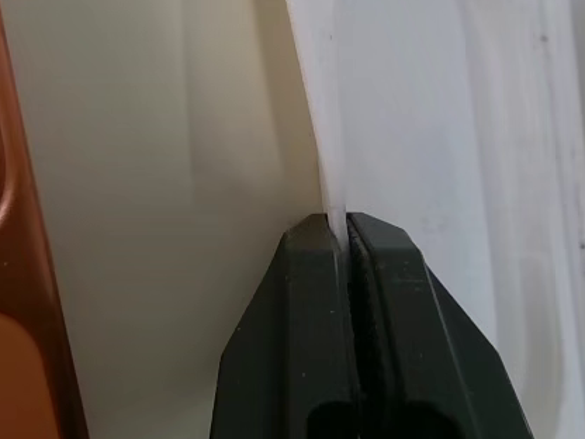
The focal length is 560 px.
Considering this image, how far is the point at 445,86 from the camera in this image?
12.7 centimetres

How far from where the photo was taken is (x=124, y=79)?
0.082 m

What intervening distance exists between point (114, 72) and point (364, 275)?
0.153 ft

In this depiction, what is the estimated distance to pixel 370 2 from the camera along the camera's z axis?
10.9cm

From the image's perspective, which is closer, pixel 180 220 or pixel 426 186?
pixel 180 220

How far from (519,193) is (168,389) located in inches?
4.02

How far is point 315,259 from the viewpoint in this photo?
77 millimetres

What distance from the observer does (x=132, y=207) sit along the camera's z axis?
82 mm

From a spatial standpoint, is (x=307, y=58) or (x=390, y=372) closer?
(x=390, y=372)

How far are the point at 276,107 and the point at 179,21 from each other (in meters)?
0.022

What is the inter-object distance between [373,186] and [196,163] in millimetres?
36

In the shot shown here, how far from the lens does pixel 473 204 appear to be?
0.132 m

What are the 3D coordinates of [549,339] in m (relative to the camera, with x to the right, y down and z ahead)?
(0.066, 0.031, 0.145)

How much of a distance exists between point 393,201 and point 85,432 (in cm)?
6.9

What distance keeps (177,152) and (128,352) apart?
1.22 inches

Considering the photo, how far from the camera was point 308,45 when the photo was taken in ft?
0.326

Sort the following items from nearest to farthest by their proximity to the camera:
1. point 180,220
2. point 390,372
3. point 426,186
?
point 390,372
point 180,220
point 426,186

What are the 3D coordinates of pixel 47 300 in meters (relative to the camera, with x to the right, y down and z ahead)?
(-0.030, 0.010, 0.068)

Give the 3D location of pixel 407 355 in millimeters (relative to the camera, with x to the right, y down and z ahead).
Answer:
(13, 15, 63)

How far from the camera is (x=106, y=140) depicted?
0.260 ft

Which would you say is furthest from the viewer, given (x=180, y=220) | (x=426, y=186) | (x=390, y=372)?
(x=426, y=186)

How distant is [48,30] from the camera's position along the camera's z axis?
0.074m

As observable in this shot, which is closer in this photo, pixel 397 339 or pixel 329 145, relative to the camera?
pixel 397 339
